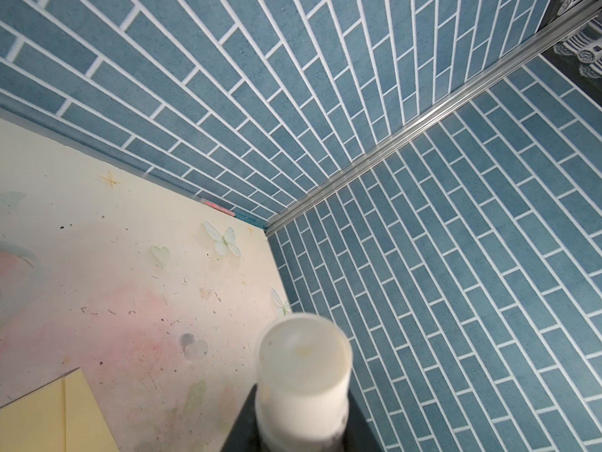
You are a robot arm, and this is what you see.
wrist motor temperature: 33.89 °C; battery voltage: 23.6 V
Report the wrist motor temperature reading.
33.89 °C

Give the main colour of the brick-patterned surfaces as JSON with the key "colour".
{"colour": "blue"}

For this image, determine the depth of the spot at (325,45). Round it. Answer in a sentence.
That's 46 centimeters.

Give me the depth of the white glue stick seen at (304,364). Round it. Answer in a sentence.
It's about 6 centimeters away.

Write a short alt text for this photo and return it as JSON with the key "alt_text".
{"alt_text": "Wrist-camera view of a white cylindrical object in front of a stained pale surface and blue brick-patterned panels with light lines."}

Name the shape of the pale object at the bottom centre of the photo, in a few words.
A cylinder

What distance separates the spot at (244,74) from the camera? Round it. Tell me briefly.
Somewhere near 45 centimeters.

